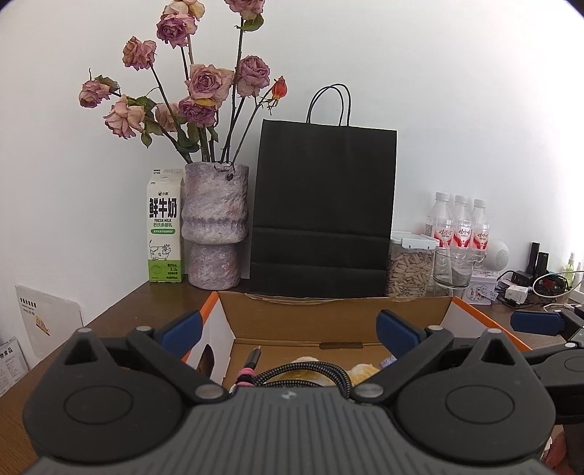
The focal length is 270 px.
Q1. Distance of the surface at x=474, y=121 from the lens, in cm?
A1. 53.2

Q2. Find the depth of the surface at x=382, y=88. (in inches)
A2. 20.8

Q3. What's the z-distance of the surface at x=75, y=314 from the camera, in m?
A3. 0.646

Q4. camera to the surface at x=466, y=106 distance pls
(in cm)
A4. 52.6

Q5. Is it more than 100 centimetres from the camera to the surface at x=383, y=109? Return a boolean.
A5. false

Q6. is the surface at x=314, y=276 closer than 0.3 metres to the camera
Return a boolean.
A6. false

